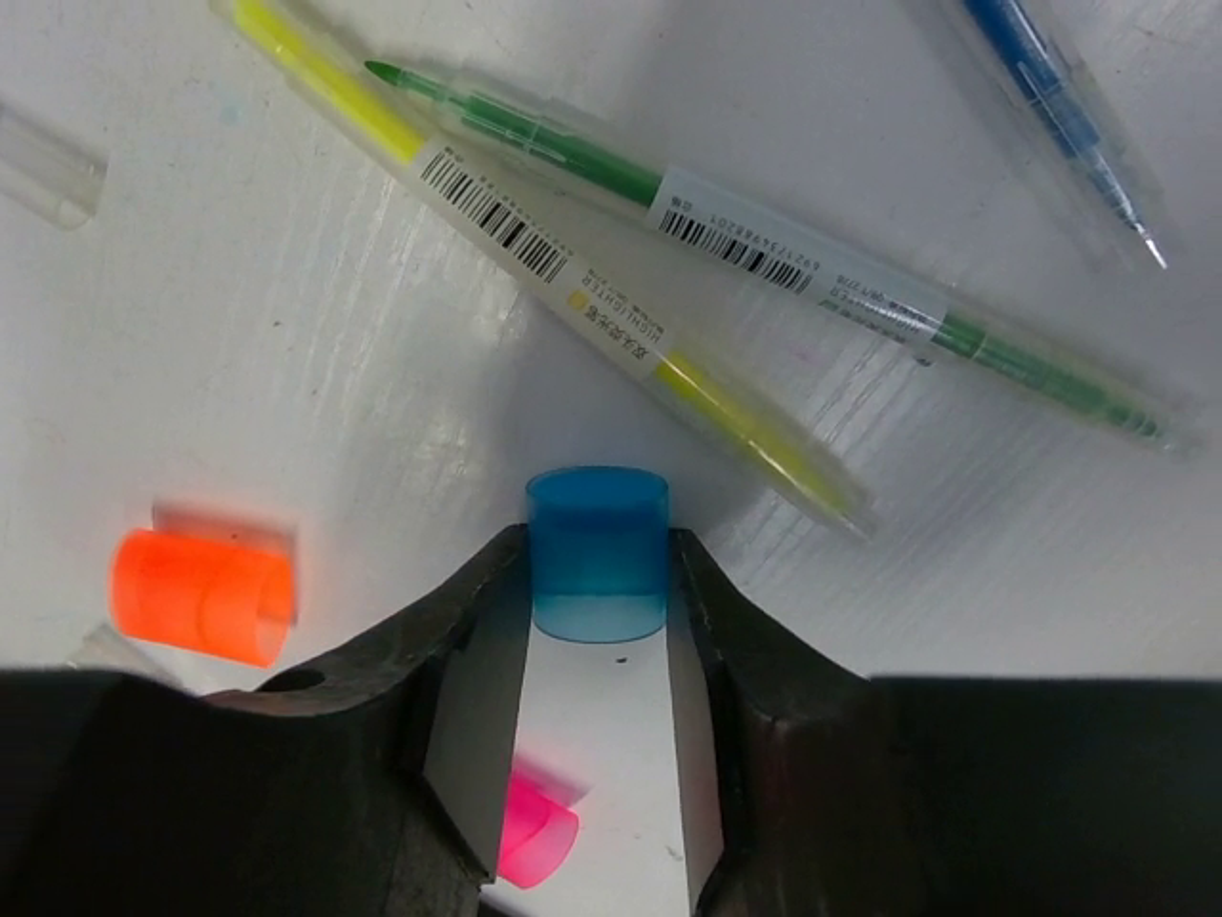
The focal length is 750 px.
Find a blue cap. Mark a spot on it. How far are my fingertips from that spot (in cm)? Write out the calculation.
Where the fingertips would meet: pixel (598, 549), depth ≈ 14.9 cm
Blue cap: pixel (600, 520), depth ≈ 13.1 cm
Forward = object depth - fingertip depth = 13.1 - 14.9 = -1.8 cm
Right of the fingertips ≈ 0.1 cm
Down from the fingertips ≈ -0.7 cm
Total distance = √(forward² + right² + down²) = √((-1.8)² + 0.1² + (-0.7)²) = 1.9 cm
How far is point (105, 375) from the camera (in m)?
0.141
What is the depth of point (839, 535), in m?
0.145
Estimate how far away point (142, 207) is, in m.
0.125
